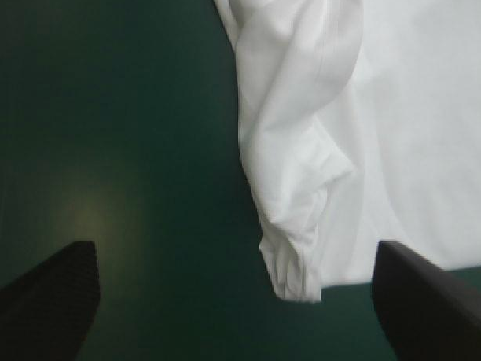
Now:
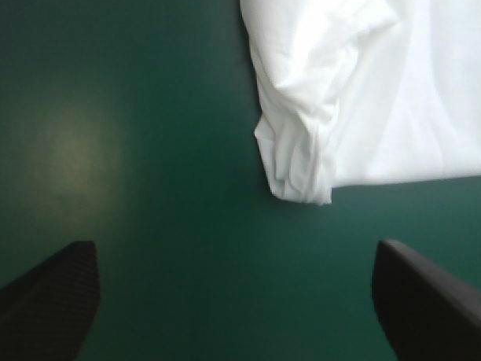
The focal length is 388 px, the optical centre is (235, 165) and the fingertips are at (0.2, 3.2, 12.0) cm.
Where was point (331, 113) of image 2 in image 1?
[312, 238]
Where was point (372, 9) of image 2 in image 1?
[334, 163]
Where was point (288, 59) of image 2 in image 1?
[278, 202]
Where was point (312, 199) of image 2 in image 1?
[305, 300]
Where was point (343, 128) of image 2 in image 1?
[323, 247]
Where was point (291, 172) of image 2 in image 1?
[288, 280]
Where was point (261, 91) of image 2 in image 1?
[261, 220]
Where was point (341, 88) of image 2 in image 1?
[317, 220]
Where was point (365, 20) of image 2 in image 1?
[329, 172]
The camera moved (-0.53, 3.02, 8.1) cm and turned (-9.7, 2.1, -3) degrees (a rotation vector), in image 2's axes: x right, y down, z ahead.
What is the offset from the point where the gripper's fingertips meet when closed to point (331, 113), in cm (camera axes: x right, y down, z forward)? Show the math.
Match in image 1: (312, 238)
Lens distortion: small
Without the rotation = (312, 238) rotated by (9.7, -2.1, 3) degrees = (294, 175)
Parallax in y = 175 - 113 = 62 px
Pixels from centre = 175 - 165 = 10 px
Depth = (focal length * move down - pixels from centre * move ahead) / parallax = (388 * 3.02 - 10 * 8.1) / 62 = (1171.76 - 81) / 62 = 1090.76 / 62 = 17.6 cm
Right of the camera = (x - centre x) * depth / focal length = (331 - 235) * 17.6 / 388 = 4.4 cm
Down from the camera = (y - centre y) * depth / focal length = (113 - 165) * 17.6 / 388 = -2.4 cm
From the fingertips = (right, down, depth) - fingertips = (4.4, -2.4, 17.6) - (0.2, 3.2, 12.0) = (4.2, -5.6, 5.6) cm
Between the fingers? no
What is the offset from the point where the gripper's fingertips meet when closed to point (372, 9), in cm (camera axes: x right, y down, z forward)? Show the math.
Match in image 1: (334, 163)
Lens distortion: small
Without the rotation = (334, 163) rotated by (9.7, -2.1, 3) degrees = (322, 102)
Parallax in y = 102 - 9 = 93 px
Pixels from centre = 102 - 165 = -63 px
Depth = (focal length * move down - pixels from centre * move ahead) / parallax = (388 * 3.02 - (-63) * 8.1) / 93 = (1171.76 - (-510.3)) / 93 = 1682.06 / 93 = 18.1 cm
Right of the camera = (x - centre x) * depth / focal length = (372 - 235) * 18.1 / 388 = 6.4 cm
Down from the camera = (y - centre y) * depth / focal length = (9 - 165) * 18.1 / 388 = -7.3 cm
From the fingertips = (right, down, depth) - fingertips = (6.4, -7.3, 18.1) - (0.2, 3.2, 12.0) = (6.2, -10.5, 6.1) cm
Between the fingers? no
